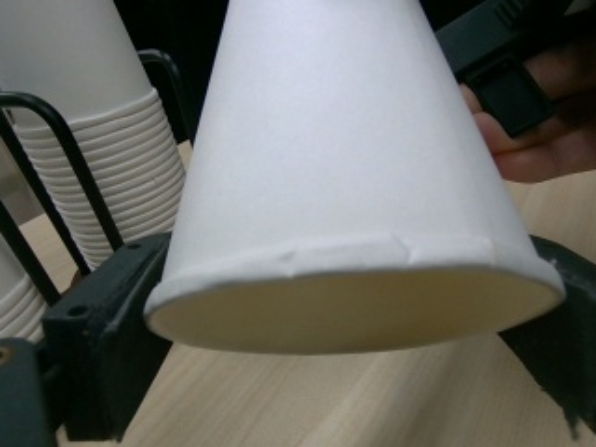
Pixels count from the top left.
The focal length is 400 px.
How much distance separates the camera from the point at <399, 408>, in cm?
It's roughly 15.9 cm from the lens.

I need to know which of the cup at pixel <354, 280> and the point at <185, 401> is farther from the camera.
The point at <185, 401> is the more distant one.

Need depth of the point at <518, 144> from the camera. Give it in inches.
Roughly 5.4 in.

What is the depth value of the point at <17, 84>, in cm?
18.3 cm from the camera.

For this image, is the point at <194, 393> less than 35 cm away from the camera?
Yep.

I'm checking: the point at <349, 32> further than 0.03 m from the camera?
Yep.

